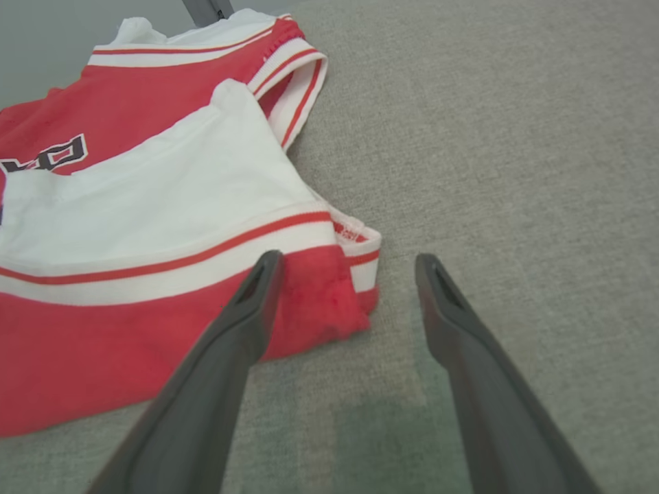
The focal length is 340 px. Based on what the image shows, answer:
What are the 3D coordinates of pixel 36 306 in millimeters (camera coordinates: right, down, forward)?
(-117, 24, 138)

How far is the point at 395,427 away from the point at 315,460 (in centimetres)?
2.8

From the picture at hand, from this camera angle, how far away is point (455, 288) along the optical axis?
88 millimetres

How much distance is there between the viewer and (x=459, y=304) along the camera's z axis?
8.4 cm

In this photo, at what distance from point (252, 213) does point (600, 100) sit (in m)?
0.168

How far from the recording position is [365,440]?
10.8 cm

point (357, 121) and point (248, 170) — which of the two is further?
point (357, 121)

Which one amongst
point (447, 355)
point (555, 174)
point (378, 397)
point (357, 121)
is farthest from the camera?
point (357, 121)

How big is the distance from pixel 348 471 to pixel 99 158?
0.196 m

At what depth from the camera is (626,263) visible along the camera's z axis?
4.46 inches

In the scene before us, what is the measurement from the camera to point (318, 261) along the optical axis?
0.361ft

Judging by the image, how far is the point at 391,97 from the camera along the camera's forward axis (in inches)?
6.77

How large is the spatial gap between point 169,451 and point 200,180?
0.118 metres

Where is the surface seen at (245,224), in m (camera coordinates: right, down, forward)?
(-0.030, -0.008, 0.123)

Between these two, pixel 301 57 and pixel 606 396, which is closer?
pixel 606 396

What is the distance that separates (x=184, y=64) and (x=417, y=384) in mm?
237

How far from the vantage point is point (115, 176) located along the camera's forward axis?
176 mm

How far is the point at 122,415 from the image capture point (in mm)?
127

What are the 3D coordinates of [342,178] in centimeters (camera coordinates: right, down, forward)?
(0.6, -3.2, 15.3)

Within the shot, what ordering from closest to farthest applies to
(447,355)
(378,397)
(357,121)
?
(447,355) → (378,397) → (357,121)

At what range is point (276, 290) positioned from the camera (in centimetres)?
9.7

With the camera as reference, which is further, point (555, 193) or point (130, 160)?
point (130, 160)
